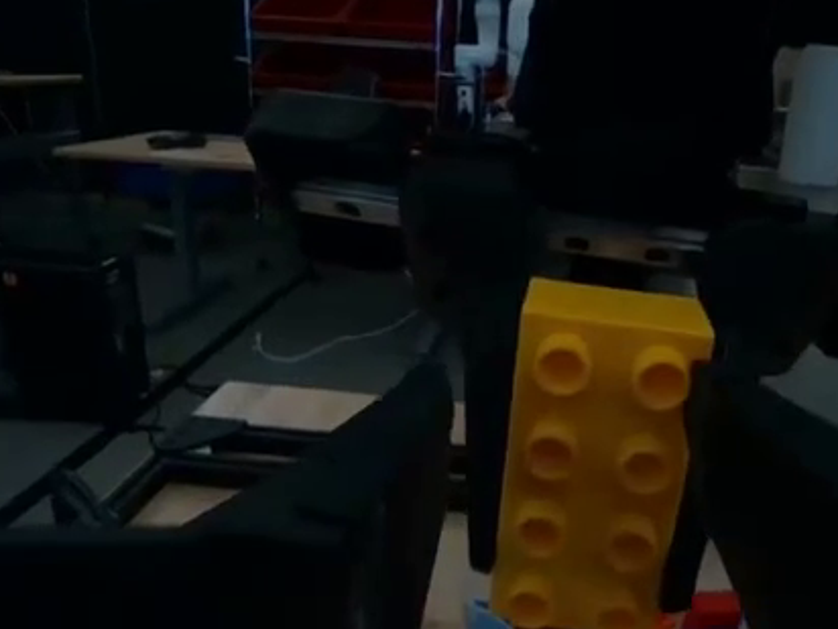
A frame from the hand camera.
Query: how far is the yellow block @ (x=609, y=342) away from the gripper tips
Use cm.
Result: 1.2
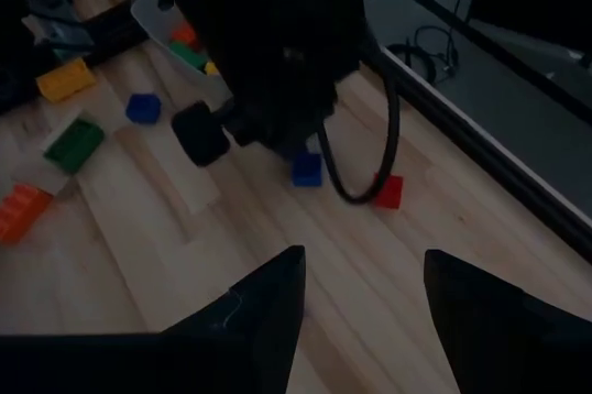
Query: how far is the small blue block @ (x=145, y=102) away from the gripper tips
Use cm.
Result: 44.9
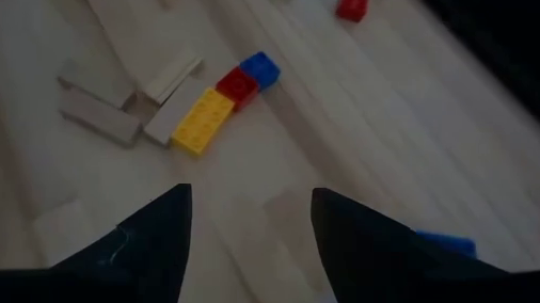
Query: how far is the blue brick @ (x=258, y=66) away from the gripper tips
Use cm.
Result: 26.6
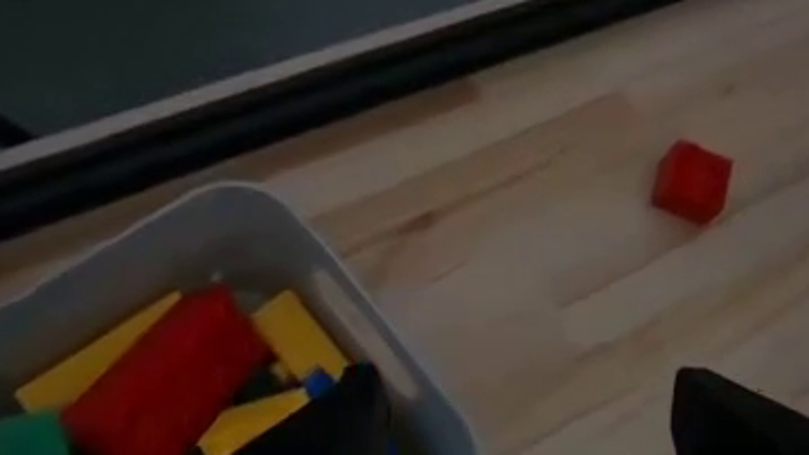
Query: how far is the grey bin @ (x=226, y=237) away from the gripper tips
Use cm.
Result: 19.0
